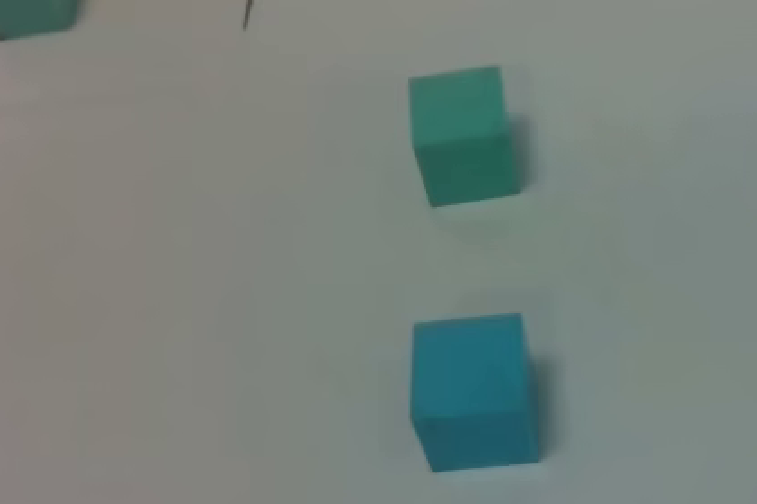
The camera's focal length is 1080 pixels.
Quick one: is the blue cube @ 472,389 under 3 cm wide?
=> Nope.
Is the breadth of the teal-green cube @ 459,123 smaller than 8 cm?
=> Yep.
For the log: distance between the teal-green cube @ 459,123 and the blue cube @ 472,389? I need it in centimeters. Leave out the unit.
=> 13.9
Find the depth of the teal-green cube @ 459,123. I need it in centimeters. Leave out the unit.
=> 45.8
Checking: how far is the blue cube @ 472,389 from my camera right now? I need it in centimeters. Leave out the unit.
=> 37.0
